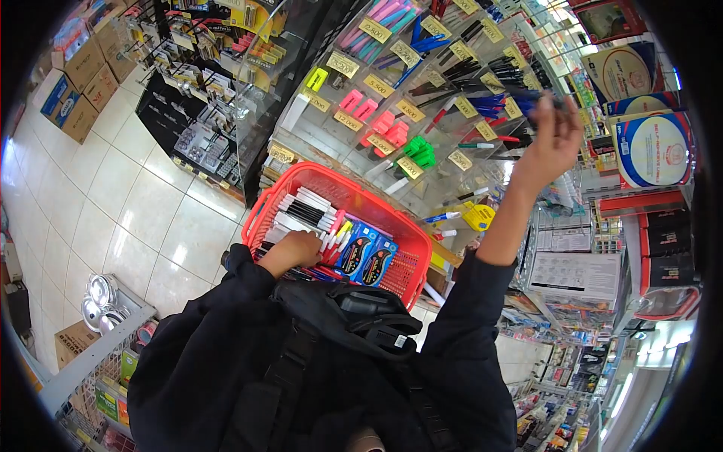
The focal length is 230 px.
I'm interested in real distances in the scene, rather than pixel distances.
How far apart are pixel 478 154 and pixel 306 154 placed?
0.391m

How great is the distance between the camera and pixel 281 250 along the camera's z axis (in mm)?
399

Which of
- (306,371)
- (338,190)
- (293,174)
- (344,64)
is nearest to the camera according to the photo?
(306,371)

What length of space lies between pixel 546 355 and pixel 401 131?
6.204m

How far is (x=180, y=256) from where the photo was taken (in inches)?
40.85

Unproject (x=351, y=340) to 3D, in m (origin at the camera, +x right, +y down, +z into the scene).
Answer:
(-0.003, 0.157, 0.294)

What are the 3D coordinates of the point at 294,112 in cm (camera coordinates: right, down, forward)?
(-11.0, -21.3, 38.8)

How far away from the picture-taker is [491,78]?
309mm

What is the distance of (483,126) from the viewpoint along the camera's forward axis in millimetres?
374

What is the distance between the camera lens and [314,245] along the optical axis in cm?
45.8

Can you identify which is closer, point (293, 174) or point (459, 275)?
point (459, 275)

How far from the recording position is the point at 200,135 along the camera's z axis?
3.174 feet

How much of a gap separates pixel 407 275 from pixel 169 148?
120.6 centimetres

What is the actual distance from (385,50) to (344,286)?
396mm

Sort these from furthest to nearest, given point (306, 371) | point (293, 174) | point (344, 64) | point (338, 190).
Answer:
point (338, 190)
point (293, 174)
point (344, 64)
point (306, 371)

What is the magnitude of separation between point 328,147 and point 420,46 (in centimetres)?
29.2

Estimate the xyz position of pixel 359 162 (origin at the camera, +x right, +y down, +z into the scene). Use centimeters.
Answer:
(1.2, -14.7, 52.3)

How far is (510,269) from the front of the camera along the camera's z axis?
0.960 ft

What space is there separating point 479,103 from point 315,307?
1.498ft

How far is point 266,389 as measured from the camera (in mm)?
157

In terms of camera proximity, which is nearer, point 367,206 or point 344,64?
point 344,64

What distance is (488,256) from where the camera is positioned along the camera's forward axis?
30.0 centimetres
